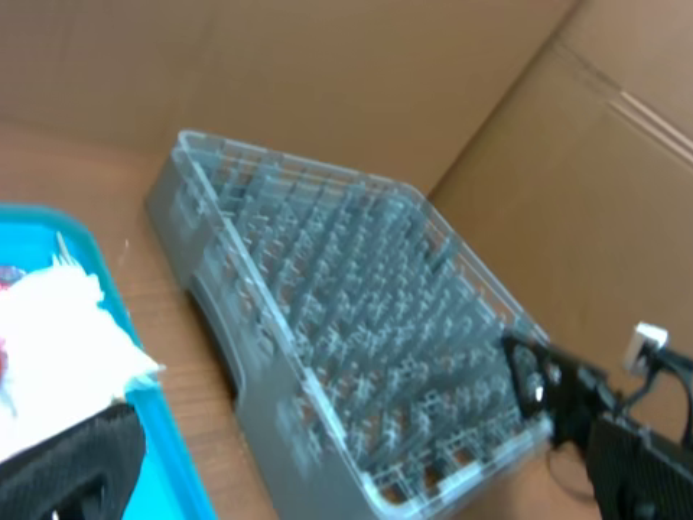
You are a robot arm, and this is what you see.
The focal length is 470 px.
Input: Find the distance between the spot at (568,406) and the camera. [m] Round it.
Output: 0.38 m or so.
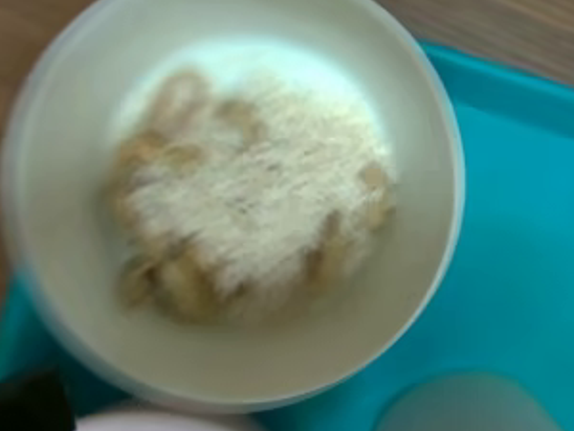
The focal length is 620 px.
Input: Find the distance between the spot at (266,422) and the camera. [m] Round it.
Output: 0.22 m or so.
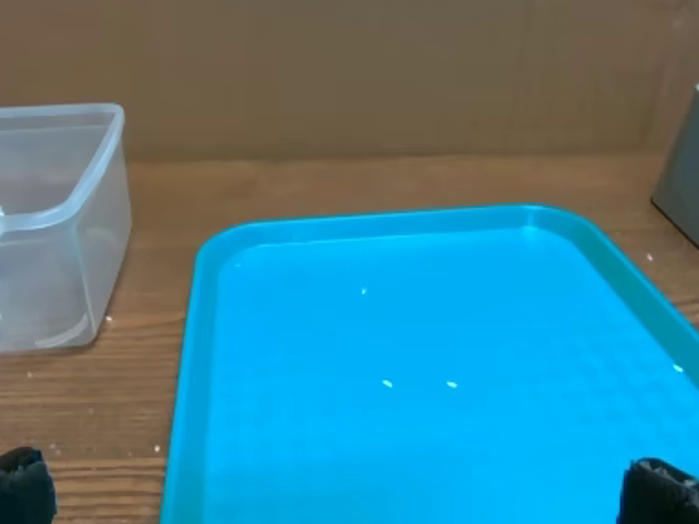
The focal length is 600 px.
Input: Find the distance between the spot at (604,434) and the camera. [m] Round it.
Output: 0.31 m or so.
